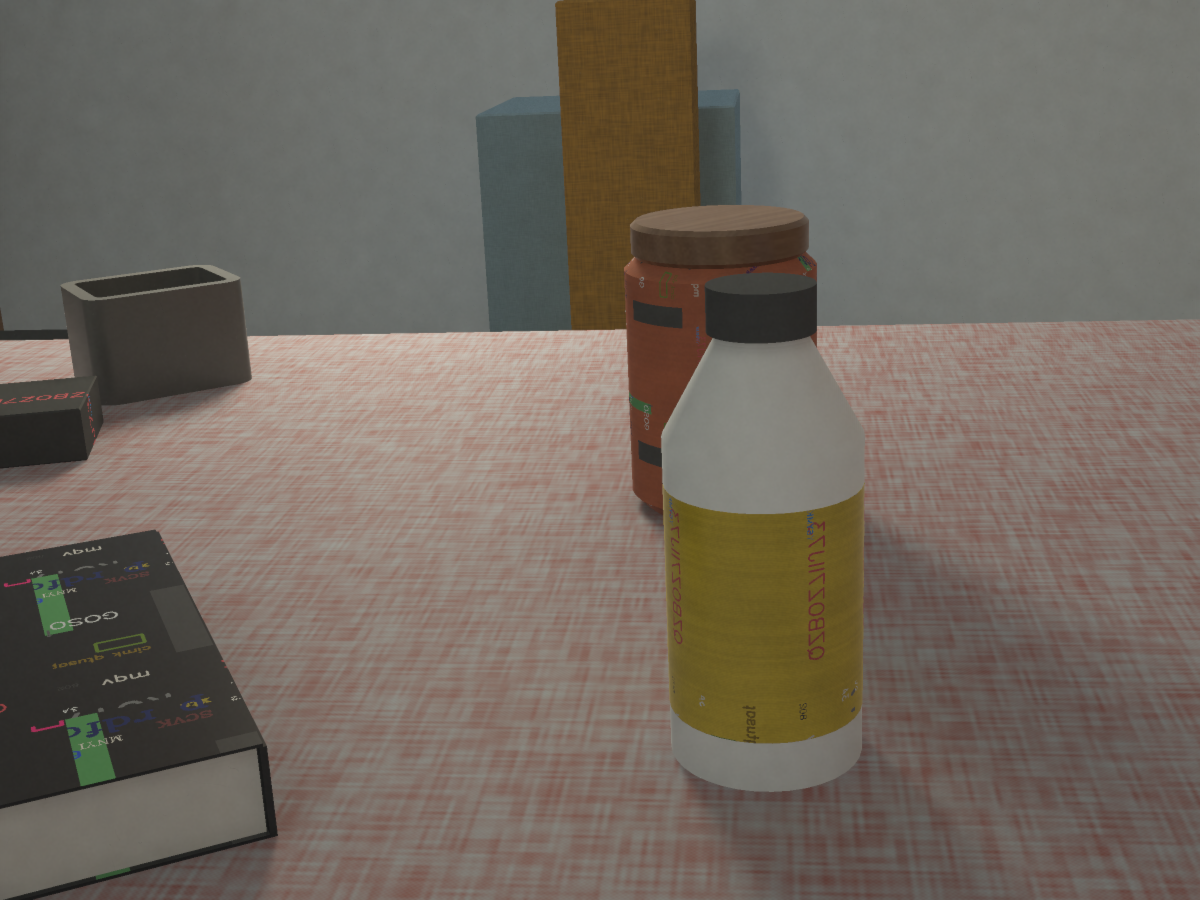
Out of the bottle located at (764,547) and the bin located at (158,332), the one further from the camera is the bin.
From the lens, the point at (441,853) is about 39.5 cm away.
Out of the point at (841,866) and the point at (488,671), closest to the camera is the point at (841,866).
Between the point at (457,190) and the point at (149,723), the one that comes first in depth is the point at (149,723).
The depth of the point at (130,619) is 48.1 cm.
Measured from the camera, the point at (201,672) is 44.1 cm away.
